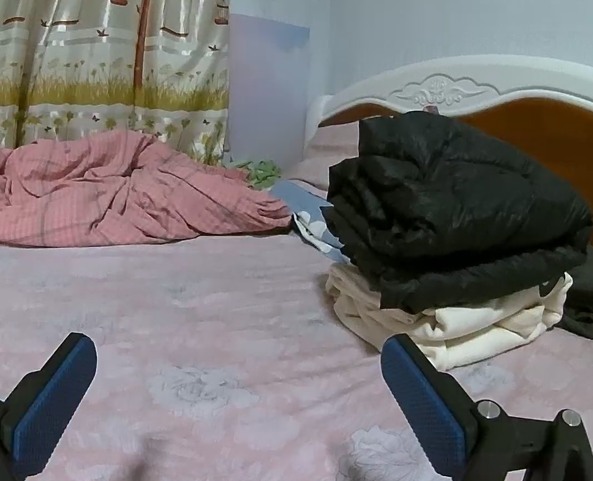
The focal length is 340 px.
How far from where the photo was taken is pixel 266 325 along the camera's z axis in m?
0.371

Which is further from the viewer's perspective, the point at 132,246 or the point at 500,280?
the point at 132,246

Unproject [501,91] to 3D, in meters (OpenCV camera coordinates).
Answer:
(0.548, -0.372, 0.707)

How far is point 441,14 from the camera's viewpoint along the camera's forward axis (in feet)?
2.912

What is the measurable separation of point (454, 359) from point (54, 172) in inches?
33.21

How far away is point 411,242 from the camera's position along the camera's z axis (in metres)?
0.267

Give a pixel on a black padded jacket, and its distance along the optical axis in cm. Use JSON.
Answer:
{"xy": [457, 207], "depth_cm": 26.5}

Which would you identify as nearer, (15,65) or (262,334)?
(262,334)

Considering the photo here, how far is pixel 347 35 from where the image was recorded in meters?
1.349

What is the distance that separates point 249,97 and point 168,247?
104.8 centimetres

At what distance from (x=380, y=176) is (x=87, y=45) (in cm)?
119.8

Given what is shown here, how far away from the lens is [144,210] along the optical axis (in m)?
0.595

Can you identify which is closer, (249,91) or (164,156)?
(164,156)

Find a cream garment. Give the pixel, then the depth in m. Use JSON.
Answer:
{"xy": [463, 329], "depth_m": 0.295}

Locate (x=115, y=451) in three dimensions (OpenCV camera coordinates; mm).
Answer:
(-106, 134, 160)

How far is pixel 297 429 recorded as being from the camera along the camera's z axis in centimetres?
21.7

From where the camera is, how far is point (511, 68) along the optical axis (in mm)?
678

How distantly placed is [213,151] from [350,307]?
1.119m

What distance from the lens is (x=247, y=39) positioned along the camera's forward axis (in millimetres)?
1321
